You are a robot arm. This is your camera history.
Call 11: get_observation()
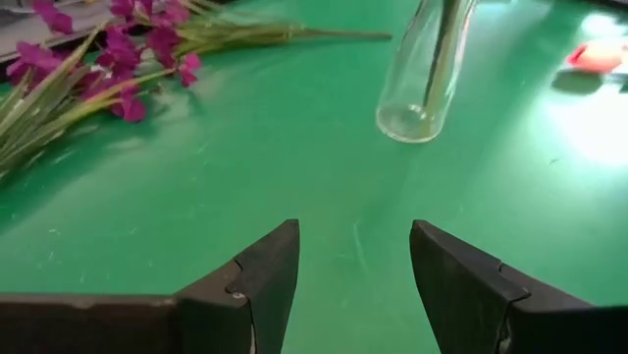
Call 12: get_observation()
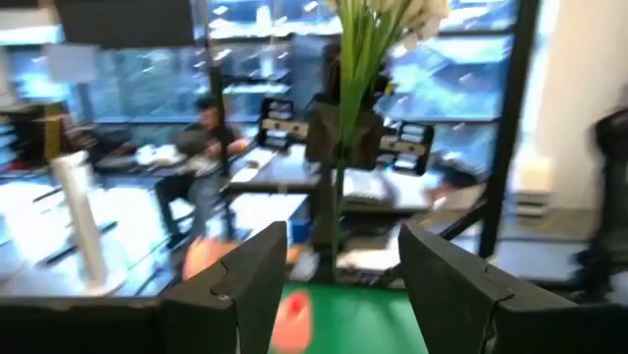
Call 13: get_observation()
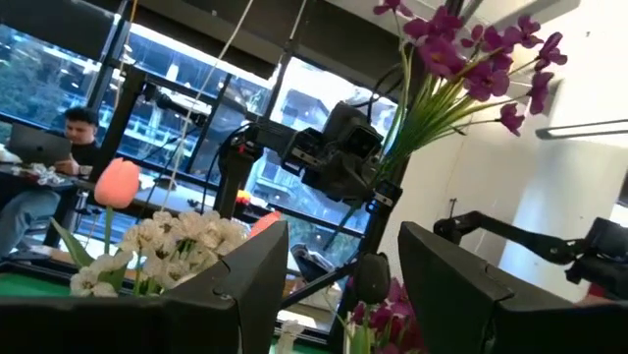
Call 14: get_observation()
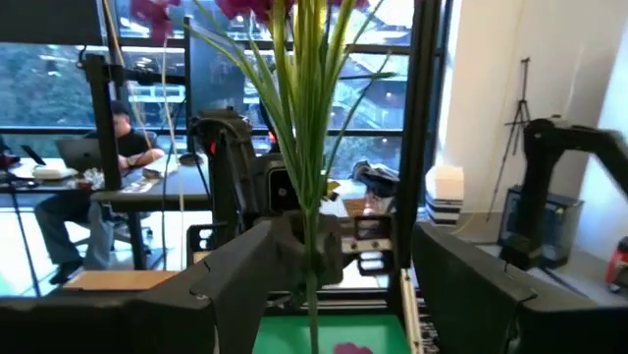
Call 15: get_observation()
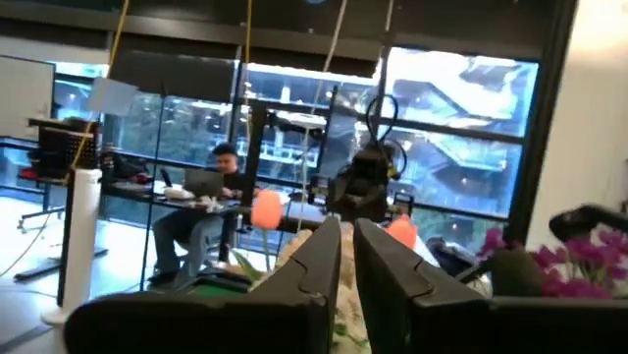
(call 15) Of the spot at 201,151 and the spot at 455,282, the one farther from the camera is the spot at 201,151.
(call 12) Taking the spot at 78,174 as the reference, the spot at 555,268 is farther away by 371 mm.
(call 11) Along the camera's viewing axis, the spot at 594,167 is 277 mm out.
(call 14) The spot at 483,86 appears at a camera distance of 2951 mm.
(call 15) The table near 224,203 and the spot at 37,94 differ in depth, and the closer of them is the table near 224,203.
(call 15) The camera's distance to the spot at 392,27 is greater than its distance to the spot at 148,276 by 616 mm.
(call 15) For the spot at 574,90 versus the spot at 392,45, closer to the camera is the spot at 574,90.
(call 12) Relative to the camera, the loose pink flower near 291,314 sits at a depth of 706 mm.
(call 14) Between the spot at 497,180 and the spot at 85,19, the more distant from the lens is the spot at 497,180.
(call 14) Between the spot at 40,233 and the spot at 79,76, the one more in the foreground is the spot at 40,233.
